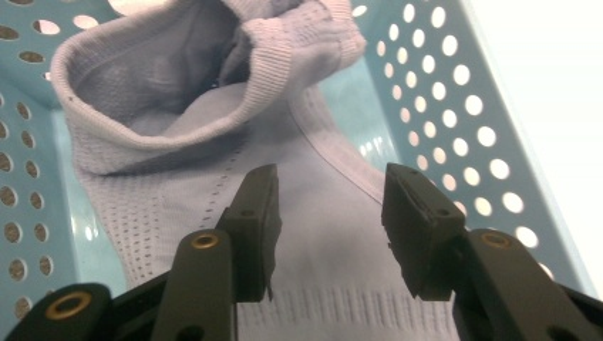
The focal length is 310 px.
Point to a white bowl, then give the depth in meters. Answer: not in the image
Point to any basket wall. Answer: [455, 107]
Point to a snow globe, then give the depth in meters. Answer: can't see any snow globe
